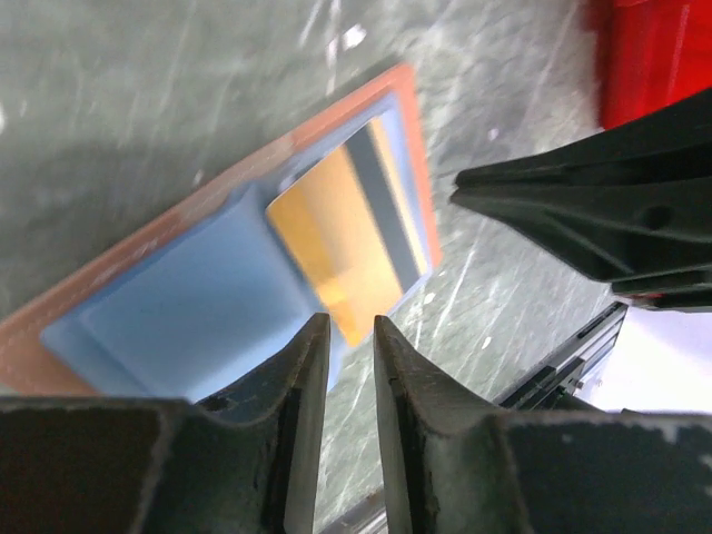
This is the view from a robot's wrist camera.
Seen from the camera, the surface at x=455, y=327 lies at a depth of 281 mm.
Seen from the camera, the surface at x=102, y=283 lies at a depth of 118 mm.
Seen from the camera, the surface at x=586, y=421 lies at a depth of 33 mm.
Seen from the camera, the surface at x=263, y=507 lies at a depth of 66 mm.
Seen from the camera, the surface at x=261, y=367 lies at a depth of 97 mm.
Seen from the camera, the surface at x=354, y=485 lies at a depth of 261 mm.
